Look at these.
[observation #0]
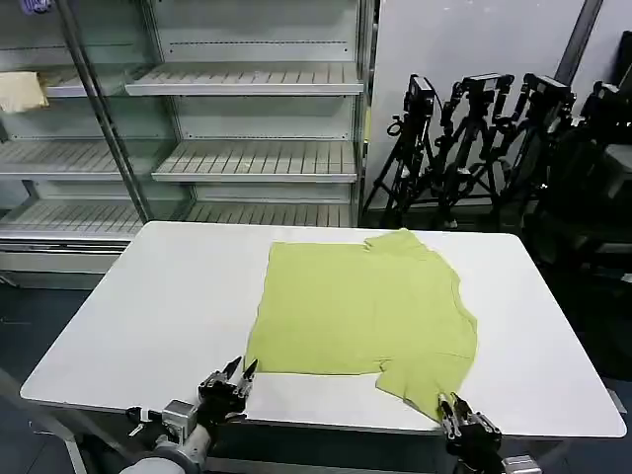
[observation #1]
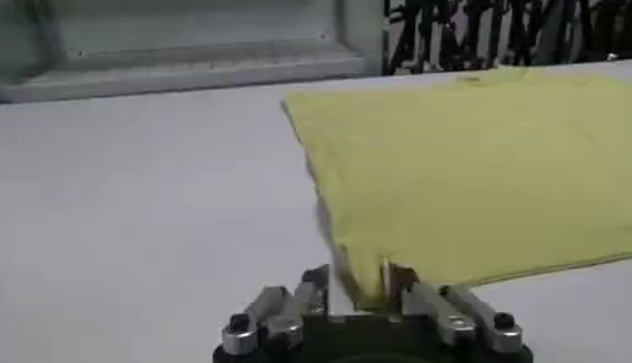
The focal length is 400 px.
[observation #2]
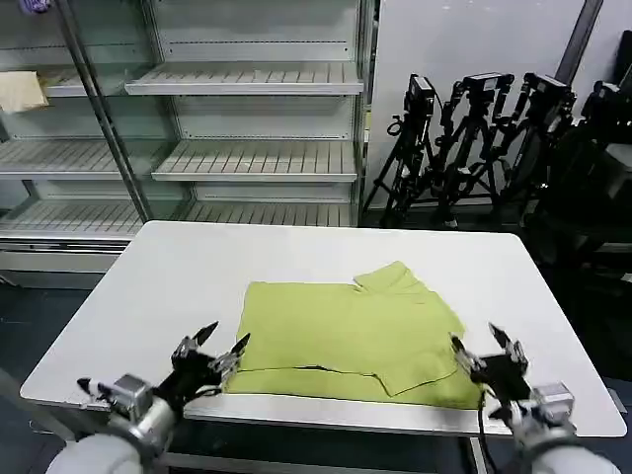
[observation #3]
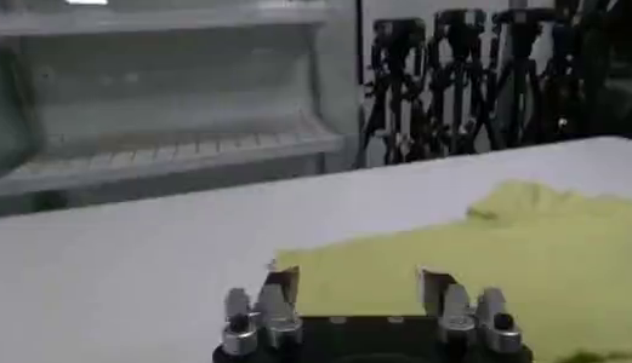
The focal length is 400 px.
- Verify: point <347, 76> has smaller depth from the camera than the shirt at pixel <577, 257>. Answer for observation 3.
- no
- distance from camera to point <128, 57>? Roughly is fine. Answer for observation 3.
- roughly 1308 mm
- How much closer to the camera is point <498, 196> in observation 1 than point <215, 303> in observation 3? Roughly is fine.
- 80 mm
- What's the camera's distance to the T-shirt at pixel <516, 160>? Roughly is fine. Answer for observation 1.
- roughly 380 mm
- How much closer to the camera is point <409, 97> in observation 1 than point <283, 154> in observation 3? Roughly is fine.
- 607 mm
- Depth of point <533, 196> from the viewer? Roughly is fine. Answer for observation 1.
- roughly 324 mm
